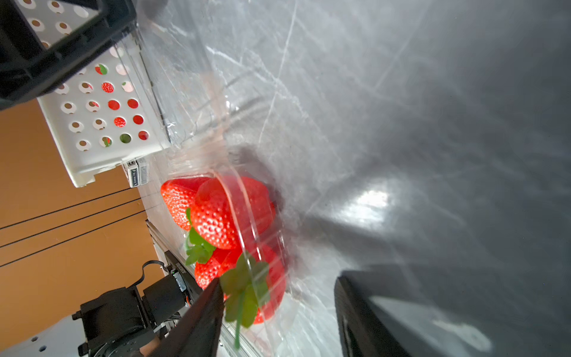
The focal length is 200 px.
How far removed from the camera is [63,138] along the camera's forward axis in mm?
162

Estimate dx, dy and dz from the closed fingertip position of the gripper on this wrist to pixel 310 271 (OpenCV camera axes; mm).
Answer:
(16, -1, 14)

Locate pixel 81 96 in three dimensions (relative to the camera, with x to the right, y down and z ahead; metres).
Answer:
(-0.169, -0.061, 0.169)

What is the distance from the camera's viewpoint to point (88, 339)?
271mm

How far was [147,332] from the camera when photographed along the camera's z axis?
0.309 meters

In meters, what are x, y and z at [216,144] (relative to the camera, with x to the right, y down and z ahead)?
(-0.047, -0.020, 0.147)

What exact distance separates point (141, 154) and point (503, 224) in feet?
0.824

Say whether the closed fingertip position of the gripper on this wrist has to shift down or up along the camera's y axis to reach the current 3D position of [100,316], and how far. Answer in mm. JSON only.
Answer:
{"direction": "down", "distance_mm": 146}

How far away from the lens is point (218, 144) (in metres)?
0.143

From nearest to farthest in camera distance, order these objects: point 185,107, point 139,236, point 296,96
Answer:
point 296,96 < point 185,107 < point 139,236

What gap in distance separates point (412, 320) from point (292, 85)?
0.096 m

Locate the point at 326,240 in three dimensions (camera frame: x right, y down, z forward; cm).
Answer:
(2.2, 2.9, 9.4)

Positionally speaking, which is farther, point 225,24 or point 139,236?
point 139,236

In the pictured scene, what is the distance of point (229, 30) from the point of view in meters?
0.101

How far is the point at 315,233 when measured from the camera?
9.8 cm

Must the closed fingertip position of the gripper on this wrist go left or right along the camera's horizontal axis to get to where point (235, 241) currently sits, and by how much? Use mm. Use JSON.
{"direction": "left", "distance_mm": 24}

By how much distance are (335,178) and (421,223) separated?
0.104 ft

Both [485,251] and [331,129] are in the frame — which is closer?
[485,251]

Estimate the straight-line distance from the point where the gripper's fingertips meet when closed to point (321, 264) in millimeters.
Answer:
23

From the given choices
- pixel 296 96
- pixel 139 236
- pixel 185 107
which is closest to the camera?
pixel 296 96

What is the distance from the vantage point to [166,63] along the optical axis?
0.167m

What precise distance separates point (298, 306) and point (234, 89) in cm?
12.9

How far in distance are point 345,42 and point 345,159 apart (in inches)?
1.42

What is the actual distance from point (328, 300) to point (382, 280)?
0.038 meters

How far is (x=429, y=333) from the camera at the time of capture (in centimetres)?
7.1

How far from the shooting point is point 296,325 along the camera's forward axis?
136 millimetres
